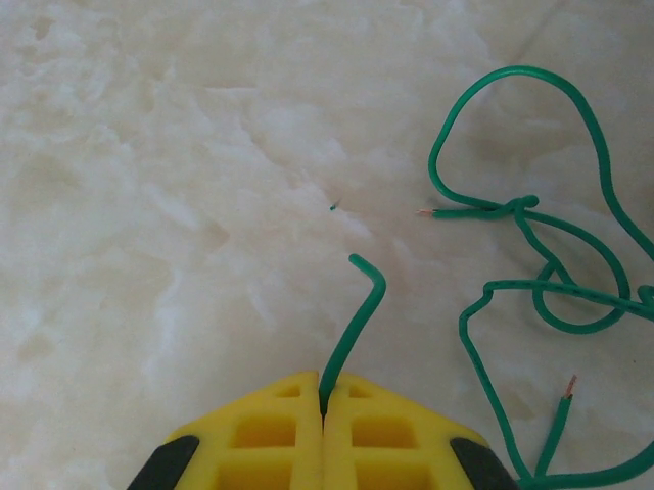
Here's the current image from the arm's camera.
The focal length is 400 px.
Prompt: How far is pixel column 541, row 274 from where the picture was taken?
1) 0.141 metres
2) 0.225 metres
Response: 1)

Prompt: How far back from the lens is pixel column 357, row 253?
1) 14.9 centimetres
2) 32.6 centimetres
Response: 1)

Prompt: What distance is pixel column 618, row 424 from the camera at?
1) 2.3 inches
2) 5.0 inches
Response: 2)

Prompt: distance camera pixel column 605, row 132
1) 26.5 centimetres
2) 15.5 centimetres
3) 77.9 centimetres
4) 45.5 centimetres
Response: 2)

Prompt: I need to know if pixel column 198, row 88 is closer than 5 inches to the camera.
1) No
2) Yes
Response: 1)

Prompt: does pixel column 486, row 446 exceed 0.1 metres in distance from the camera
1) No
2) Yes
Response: 1)

